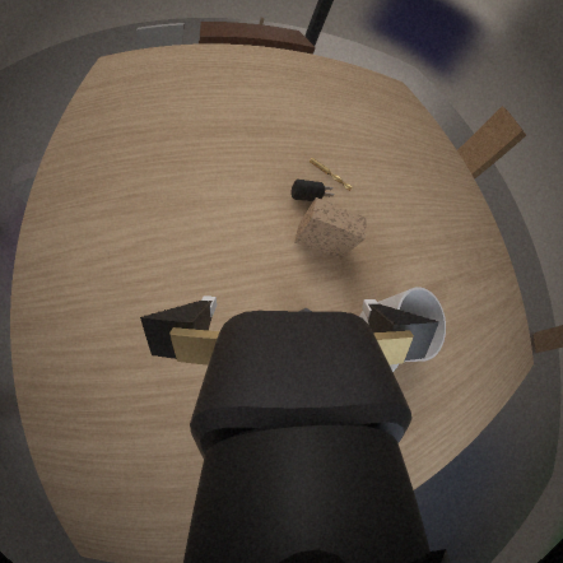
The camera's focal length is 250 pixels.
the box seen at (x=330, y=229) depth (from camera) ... 29.8 cm
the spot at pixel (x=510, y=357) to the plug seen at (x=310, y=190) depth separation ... 8.0 cm
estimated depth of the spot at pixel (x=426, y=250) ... 42.3 cm
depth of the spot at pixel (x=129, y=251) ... 28.4 cm
